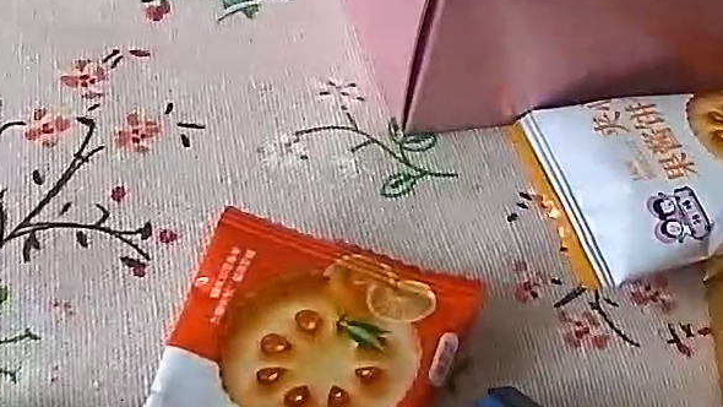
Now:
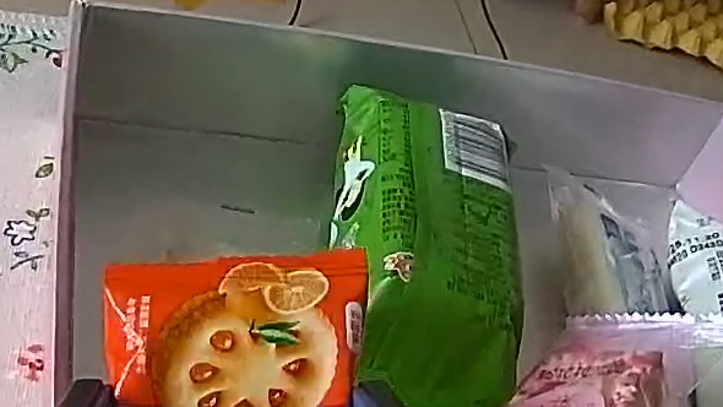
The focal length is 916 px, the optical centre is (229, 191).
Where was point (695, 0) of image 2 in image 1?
out of view
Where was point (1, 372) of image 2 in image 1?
out of view
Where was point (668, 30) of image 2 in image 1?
out of view
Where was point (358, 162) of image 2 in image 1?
out of view
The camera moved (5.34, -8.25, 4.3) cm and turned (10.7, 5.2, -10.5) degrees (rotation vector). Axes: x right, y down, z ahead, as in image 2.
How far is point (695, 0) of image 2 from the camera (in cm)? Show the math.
In image 1: out of view, so can't triangulate
Depth by eye: about 119.5 cm
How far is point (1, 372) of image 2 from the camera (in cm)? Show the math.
In image 1: out of view, so can't triangulate
Depth by eye: about 22.2 cm
